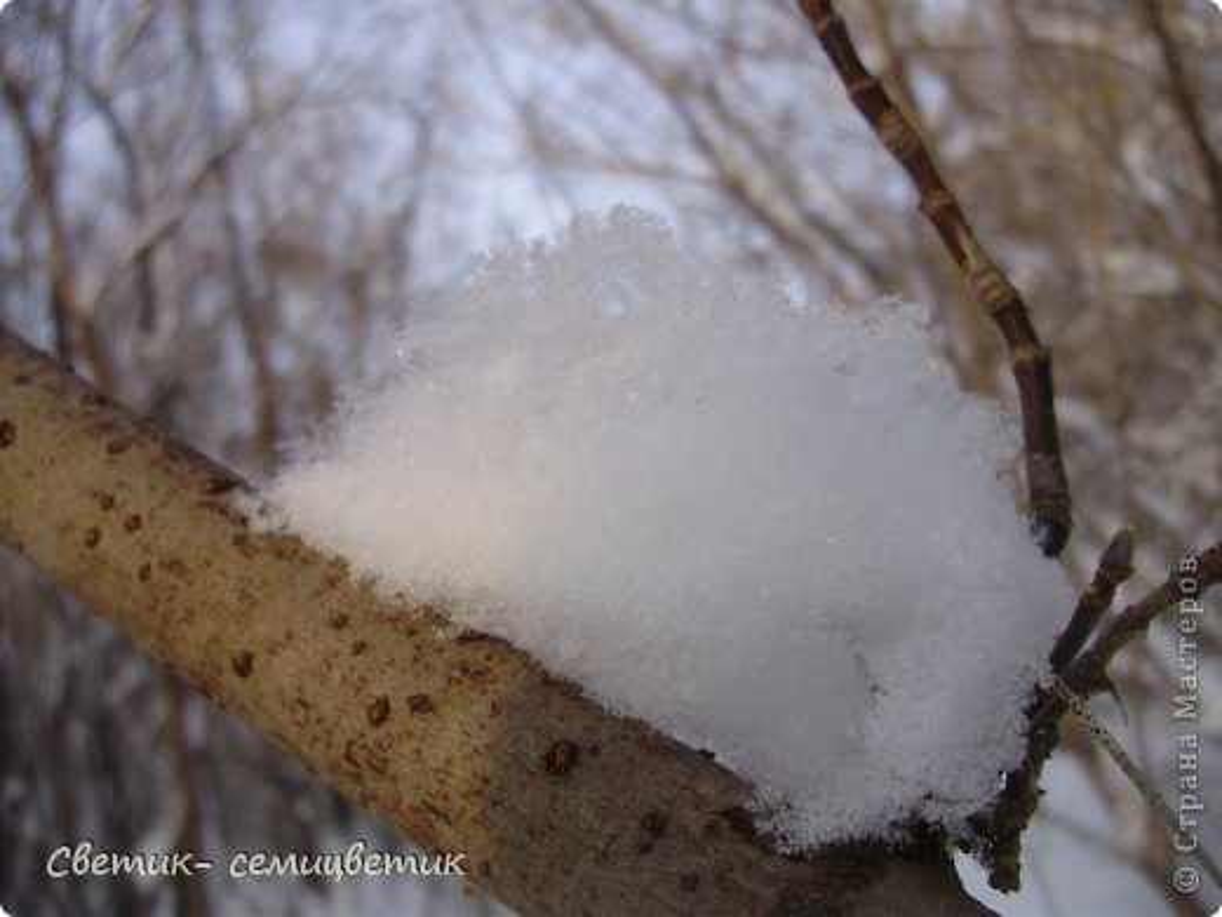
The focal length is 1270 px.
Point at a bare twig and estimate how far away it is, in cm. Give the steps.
Position in the image: (1093, 600)
Edge pixels: (1056, 673), (1131, 532)
Apparent span = √((1131 - 1056)² + (673 - 532)²) = 160 px
Actual span ≈ 2.0 cm
Distance from the camera = focal length × actual span / apparent span = 1270 × 2.0 / 160 = 15.9 cm
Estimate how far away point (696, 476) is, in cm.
17.4
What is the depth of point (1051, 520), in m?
0.172
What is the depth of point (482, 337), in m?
0.202
